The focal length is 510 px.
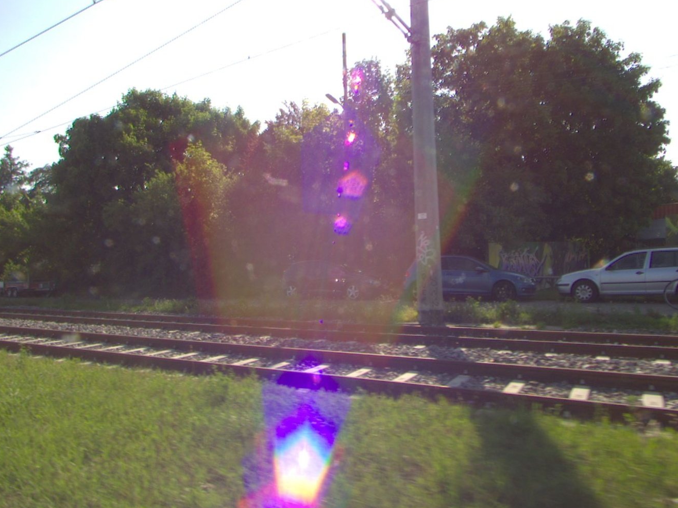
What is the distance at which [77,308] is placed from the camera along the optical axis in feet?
59.0

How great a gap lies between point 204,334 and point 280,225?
1327 cm

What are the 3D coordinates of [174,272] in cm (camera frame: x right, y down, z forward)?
(-827, 87, 2521)

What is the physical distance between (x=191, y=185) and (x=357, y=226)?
373 inches

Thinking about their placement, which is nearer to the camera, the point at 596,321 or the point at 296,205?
the point at 596,321

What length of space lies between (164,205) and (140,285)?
542 centimetres

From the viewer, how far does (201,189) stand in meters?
25.1

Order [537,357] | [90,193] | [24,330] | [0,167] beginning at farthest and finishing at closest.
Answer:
[0,167]
[90,193]
[24,330]
[537,357]

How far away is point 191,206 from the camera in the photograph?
2445 cm

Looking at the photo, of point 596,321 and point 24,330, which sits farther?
point 24,330

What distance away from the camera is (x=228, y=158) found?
112ft

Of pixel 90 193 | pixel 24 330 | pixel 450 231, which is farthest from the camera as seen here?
pixel 90 193

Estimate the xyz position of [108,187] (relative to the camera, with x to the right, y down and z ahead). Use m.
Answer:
(-12.89, -3.57, 27.97)

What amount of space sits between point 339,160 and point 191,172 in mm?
8702

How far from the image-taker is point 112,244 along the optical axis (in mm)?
27722

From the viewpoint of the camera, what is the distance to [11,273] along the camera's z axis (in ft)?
119

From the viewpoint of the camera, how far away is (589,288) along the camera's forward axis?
47.3 feet

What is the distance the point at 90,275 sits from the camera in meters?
29.4

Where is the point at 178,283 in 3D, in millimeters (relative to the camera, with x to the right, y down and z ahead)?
(-8204, 1461, 25531)

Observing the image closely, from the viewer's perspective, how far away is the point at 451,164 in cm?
2168

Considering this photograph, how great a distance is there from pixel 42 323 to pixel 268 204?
40.8ft

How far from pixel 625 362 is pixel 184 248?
20911mm

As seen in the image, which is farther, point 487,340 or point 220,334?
point 220,334
